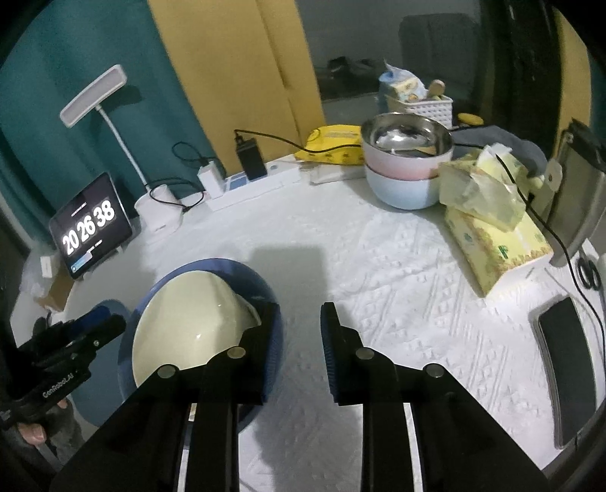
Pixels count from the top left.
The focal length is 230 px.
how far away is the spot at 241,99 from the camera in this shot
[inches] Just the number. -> 13.3
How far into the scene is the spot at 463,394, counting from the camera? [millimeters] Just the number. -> 49
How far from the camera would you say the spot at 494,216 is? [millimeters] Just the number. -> 168
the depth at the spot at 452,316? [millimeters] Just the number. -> 186
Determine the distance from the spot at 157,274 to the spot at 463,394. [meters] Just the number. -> 0.417
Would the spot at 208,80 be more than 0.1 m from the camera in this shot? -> yep
